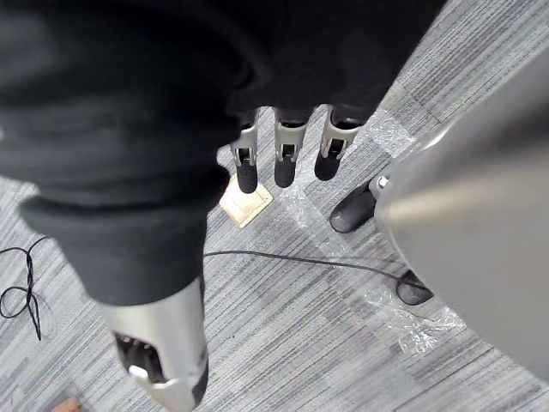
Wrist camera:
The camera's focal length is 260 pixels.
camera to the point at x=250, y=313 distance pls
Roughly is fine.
~64 centimetres

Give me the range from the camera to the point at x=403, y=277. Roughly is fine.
~55 centimetres

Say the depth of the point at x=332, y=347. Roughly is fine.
~60 centimetres

